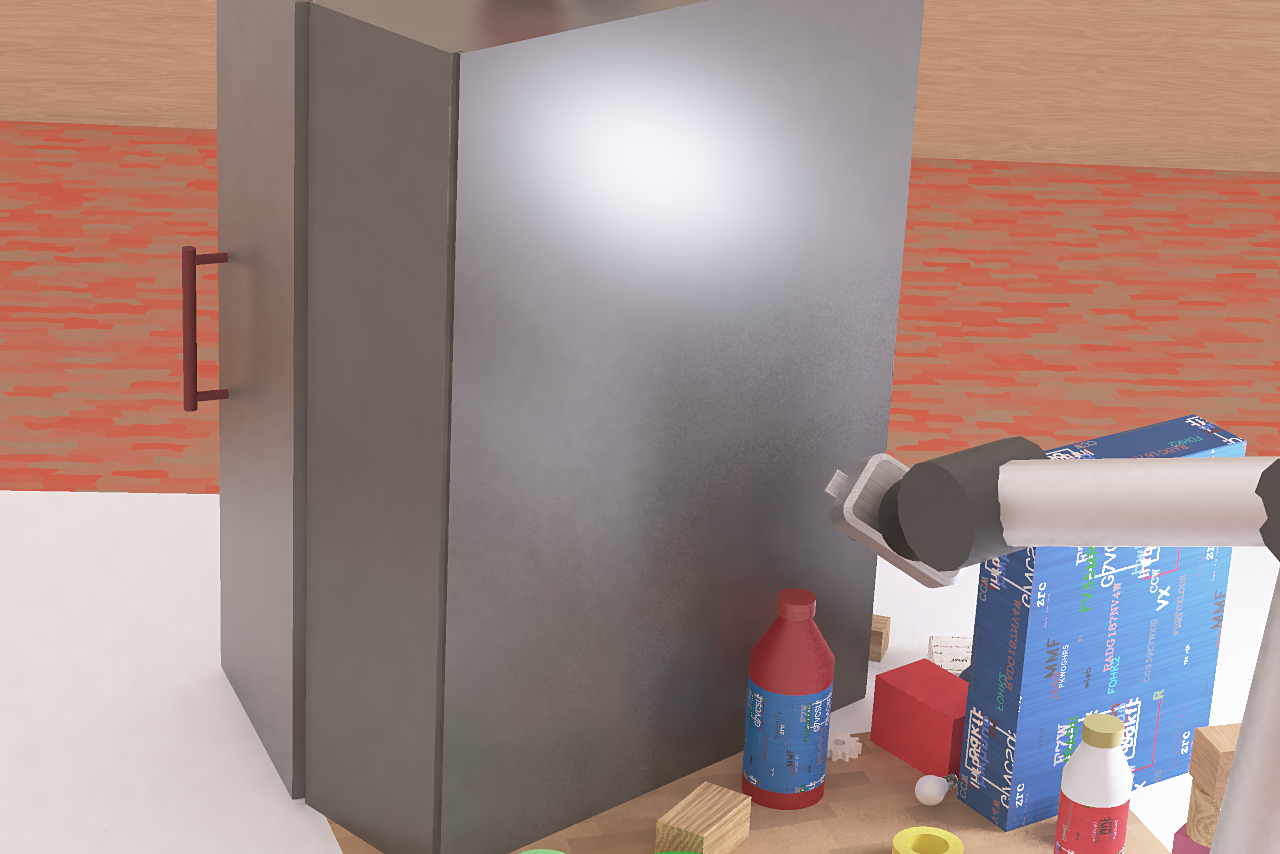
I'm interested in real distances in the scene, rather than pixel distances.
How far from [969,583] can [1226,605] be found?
0.756ft

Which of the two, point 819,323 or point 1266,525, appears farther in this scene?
point 819,323

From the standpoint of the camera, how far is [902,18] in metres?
2.378

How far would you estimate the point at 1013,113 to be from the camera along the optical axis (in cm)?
595.9

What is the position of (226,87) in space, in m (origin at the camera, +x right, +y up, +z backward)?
(-0.315, 0.258, -2.390)

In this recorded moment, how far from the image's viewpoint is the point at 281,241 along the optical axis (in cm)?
227.6

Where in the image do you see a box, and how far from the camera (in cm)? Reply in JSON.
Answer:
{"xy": [921, 716], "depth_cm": 249.7}

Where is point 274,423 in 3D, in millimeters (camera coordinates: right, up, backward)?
(-274, 3, -2352)

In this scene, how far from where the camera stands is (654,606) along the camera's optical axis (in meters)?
2.395

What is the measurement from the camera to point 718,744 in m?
2.506

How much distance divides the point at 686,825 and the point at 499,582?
24.4 centimetres

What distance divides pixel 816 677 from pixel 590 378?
31.8 cm

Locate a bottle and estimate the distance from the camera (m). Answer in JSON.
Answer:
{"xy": [1095, 791], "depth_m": 2.302}

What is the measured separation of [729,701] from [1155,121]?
367.5cm

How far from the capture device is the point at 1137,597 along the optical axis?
241.9 centimetres

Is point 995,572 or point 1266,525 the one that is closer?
point 1266,525

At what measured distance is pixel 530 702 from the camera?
233.1 cm

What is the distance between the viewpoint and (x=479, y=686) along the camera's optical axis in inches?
90.00

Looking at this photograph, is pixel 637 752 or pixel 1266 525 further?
pixel 637 752
